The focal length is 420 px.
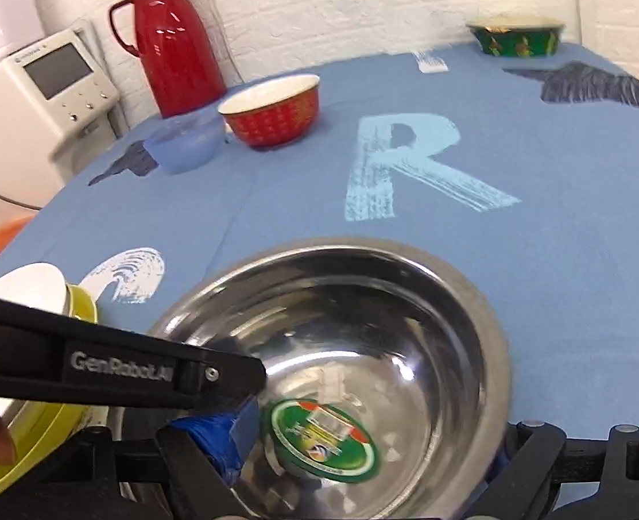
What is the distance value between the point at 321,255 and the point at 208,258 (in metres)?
0.151

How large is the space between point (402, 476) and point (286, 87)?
0.432 m

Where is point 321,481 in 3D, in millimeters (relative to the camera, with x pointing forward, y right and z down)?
(137, 0, 78)

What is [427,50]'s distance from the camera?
0.684m

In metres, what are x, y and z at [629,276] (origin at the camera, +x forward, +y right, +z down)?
(0.181, 0.161, 0.005)

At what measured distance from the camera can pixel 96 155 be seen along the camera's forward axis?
0.854 meters

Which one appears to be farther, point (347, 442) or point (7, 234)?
point (7, 234)

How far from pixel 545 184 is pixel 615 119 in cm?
16.4

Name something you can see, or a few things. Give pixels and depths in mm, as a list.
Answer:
- white appliance (34, 95): 633 mm

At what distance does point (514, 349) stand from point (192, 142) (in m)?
0.382

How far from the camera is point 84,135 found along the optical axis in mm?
799

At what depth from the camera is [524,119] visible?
35.8 centimetres

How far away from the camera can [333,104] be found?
513 millimetres

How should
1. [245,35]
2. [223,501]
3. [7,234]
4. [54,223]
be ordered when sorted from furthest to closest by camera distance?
1. [7,234]
2. [245,35]
3. [54,223]
4. [223,501]

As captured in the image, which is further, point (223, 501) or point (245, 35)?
point (245, 35)

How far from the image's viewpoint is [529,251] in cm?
21.7

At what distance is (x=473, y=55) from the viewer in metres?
0.598

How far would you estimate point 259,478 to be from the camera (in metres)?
0.140
